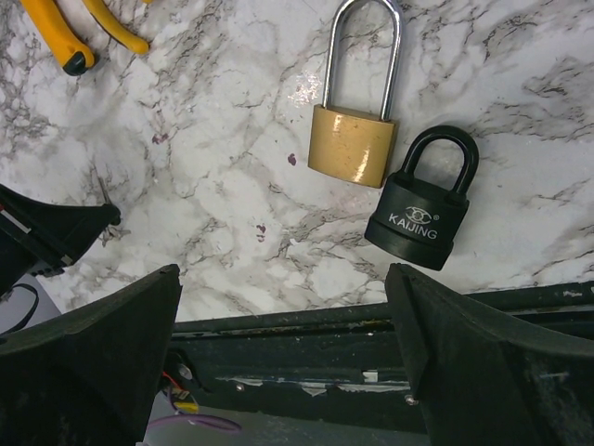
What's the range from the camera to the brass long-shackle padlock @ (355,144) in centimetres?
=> 23.7
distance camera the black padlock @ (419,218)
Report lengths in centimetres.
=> 22.8
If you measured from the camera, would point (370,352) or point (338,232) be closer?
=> point (338,232)
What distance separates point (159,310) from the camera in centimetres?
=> 12.7
